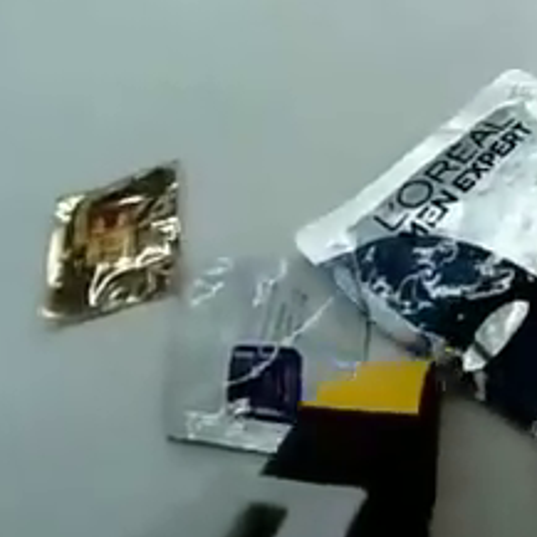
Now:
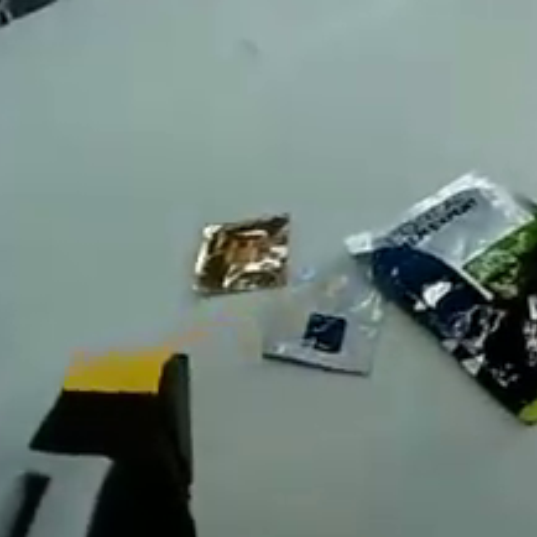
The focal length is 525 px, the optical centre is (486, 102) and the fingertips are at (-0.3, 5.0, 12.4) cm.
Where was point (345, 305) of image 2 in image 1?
[291, 320]
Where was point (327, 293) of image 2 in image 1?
[257, 300]
